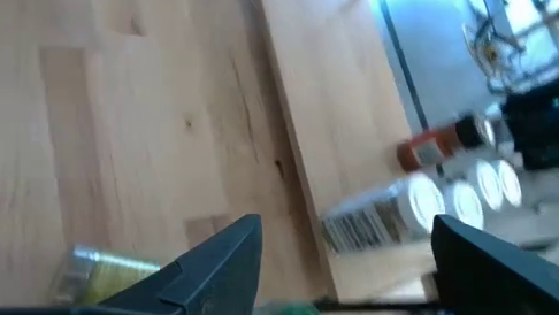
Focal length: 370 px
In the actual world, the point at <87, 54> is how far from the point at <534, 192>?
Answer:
Measured in 3D, the distance from the point at <87, 54> to the point at <534, 192> is 313.7 centimetres.
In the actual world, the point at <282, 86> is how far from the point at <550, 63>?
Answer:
Measured in 3D, the distance from the point at <282, 86> to the point at <550, 63> is 335.3 centimetres.
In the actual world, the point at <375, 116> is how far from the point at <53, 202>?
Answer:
Measured in 3D, the distance from the point at <375, 116> to the point at <53, 202> is 34.0 centimetres.
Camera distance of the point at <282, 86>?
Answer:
From the viewpoint of this photo, the point at <282, 86> is 38.8 centimetres away.
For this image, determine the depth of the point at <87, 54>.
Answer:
The point at <87, 54> lies at roughly 33.3 centimetres from the camera.
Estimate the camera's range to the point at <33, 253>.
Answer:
The range from the camera to the point at <33, 253> is 26.6 centimetres.
